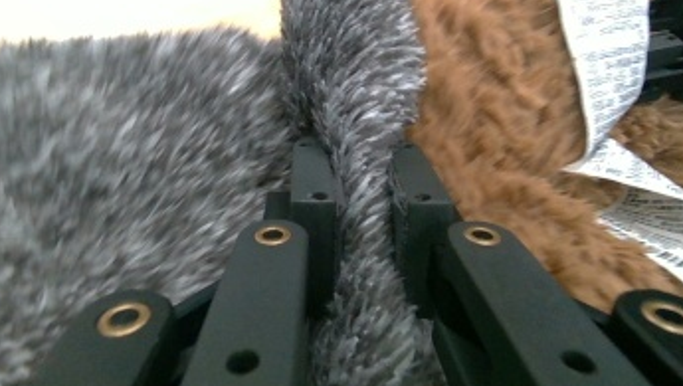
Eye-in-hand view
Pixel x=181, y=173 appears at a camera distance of 12.6 cm.
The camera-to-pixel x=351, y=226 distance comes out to 9.2 cm.
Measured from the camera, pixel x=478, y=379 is 6.6 cm away.
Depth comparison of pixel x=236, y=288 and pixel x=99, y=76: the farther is pixel x=99, y=76.
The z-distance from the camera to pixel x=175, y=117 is 13.0 cm.
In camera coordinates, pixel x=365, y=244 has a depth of 9.0 cm.
